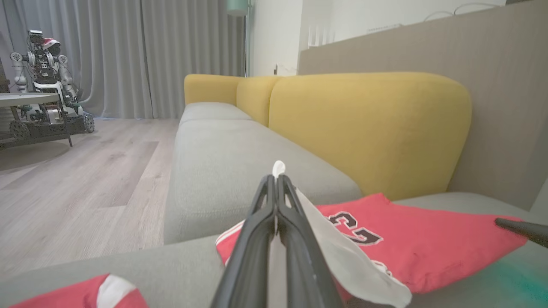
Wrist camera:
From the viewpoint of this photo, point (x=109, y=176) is 130.1 cm away.
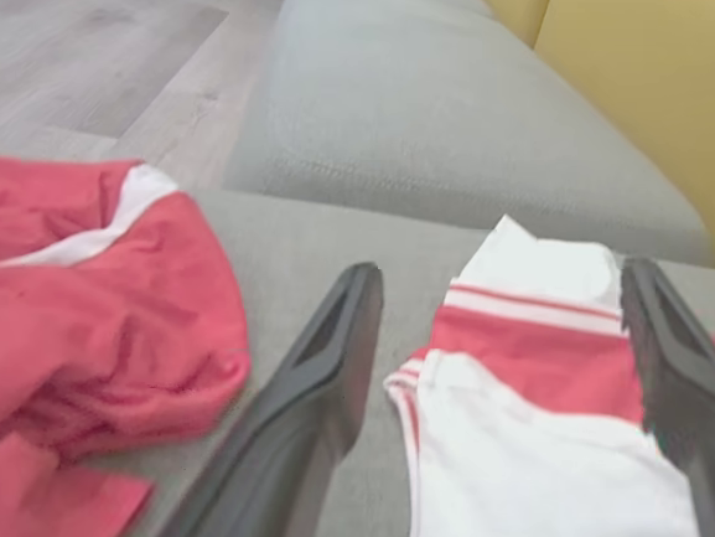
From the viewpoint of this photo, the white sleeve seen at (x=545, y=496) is 23.9 cm away.
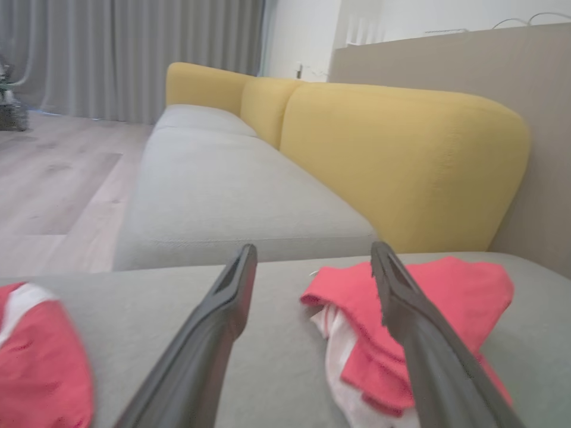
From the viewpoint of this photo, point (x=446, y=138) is 59.1 cm away.
